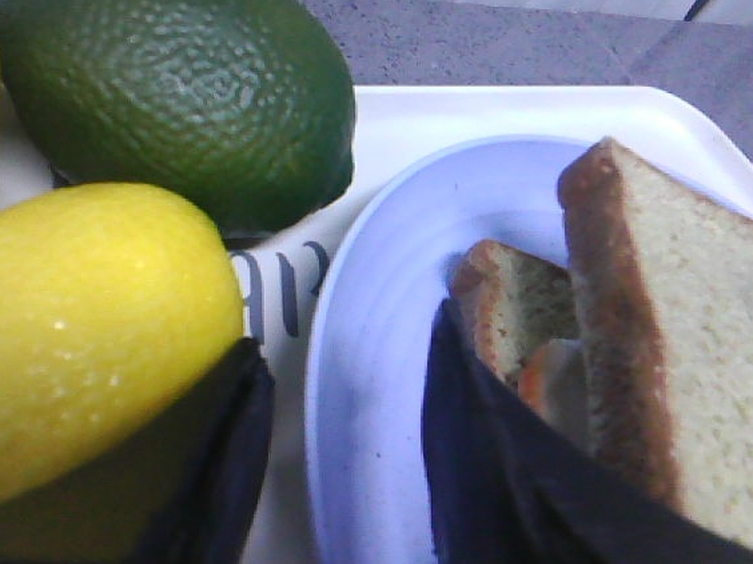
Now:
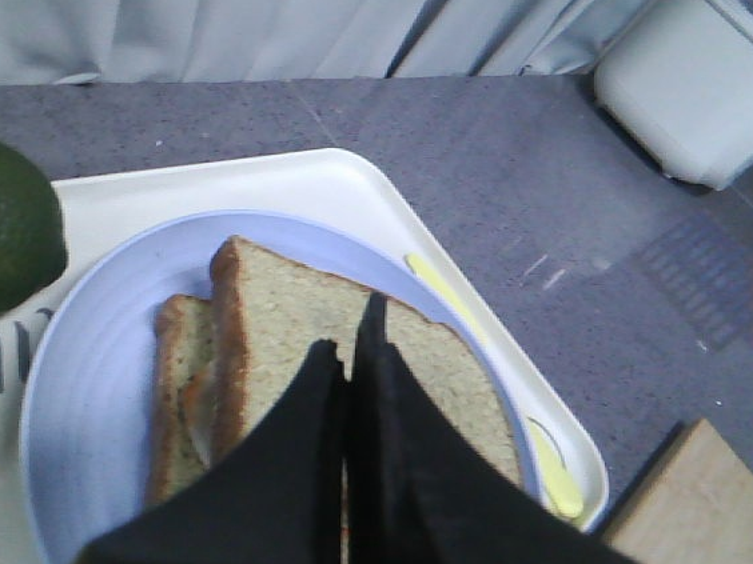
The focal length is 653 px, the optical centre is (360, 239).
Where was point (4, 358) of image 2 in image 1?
[265, 299]
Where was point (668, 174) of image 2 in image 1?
out of view
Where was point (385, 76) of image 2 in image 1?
[685, 19]
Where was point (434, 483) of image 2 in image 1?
on the gripper
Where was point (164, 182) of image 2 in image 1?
[447, 106]
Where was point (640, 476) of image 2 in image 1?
out of view
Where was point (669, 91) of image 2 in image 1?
out of view
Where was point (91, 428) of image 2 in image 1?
[379, 415]
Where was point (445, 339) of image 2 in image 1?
out of view
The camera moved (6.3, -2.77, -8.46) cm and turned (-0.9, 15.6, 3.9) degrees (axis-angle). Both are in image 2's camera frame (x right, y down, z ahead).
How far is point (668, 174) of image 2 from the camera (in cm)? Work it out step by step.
Same point in image 1: out of view, so can't triangulate
Depth by eye: about 78.8 cm
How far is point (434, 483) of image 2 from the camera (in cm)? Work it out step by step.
Same point in image 1: it moves with the camera, so can't triangulate
Depth by eye: about 7.3 cm
